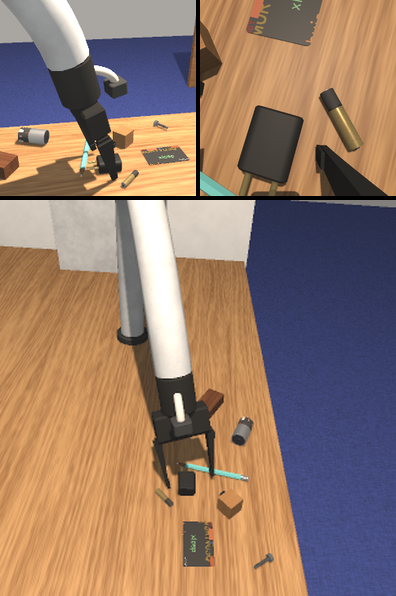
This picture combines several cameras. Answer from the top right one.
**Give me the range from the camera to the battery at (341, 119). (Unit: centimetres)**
around 14.9 centimetres

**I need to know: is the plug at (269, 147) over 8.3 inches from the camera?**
no

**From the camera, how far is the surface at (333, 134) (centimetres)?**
around 15.7 centimetres

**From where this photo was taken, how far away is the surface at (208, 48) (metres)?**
around 0.141 metres

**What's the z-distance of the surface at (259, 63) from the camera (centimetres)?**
around 16.6 centimetres

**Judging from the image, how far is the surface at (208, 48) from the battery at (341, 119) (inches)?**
around 4.1 inches

